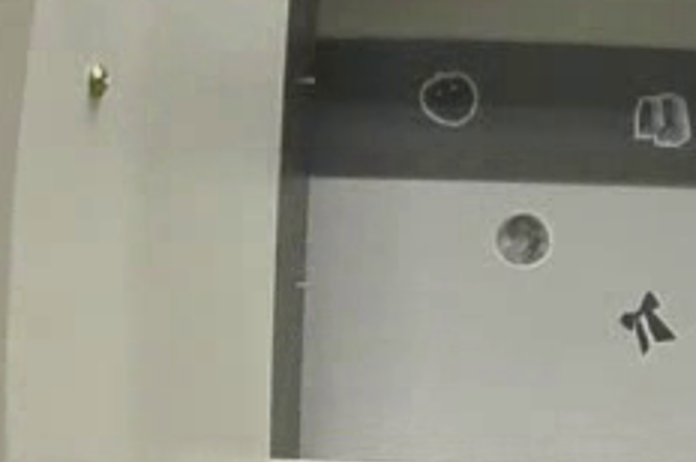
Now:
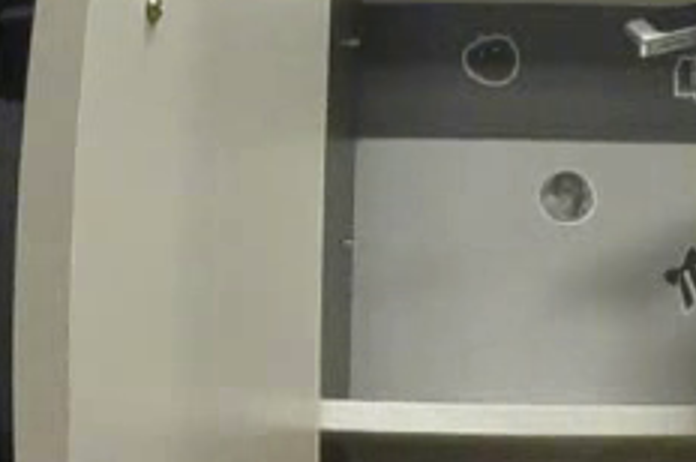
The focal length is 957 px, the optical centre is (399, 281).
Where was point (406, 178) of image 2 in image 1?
[360, 219]
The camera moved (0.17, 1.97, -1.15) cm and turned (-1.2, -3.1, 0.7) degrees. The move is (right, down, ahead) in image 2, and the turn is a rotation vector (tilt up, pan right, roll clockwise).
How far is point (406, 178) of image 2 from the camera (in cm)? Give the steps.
Same point in image 1: (360, 219)
Lens distortion: too large to triangulate
Depth by eye ≈ 71.0 cm
